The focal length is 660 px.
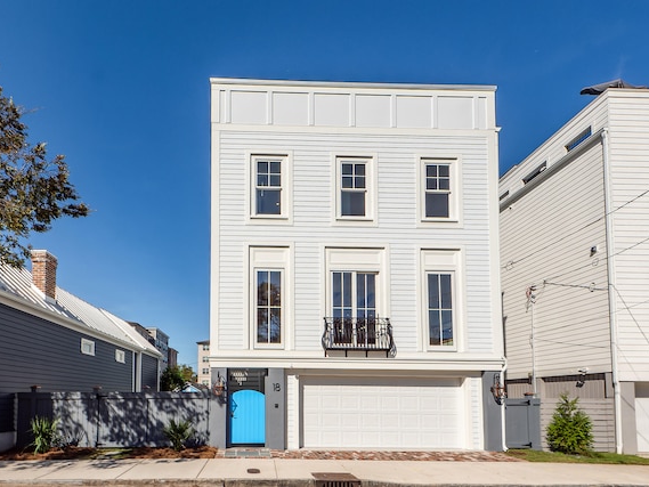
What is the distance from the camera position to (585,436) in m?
16.1

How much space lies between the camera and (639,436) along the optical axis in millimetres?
17165

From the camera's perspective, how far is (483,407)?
16778 mm

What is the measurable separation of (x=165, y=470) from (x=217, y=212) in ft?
21.8

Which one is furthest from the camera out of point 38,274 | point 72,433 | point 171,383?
point 171,383

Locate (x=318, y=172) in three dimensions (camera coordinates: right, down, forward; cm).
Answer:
(-15, -186, 1742)

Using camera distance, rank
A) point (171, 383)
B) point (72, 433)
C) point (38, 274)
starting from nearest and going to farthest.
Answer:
point (72, 433) → point (38, 274) → point (171, 383)

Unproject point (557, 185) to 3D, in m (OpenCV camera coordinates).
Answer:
(7.31, -1.83, 20.77)

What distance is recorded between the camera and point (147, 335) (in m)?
45.1

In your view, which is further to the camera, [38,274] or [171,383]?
[171,383]

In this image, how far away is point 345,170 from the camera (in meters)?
17.6

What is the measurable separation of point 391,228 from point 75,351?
36.2 feet

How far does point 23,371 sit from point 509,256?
16.3 m

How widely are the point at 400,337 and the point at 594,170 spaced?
7379 mm

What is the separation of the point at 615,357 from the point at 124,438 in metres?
12.6

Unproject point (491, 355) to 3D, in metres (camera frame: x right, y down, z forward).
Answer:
(4.27, 2.86, 16.93)

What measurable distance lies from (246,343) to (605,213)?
10201mm

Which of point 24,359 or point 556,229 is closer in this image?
point 24,359

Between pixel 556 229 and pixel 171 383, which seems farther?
pixel 171 383

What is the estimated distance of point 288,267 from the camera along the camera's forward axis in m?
17.0

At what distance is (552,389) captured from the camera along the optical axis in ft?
67.8

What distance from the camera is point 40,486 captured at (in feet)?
37.6

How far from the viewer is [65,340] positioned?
20.1m
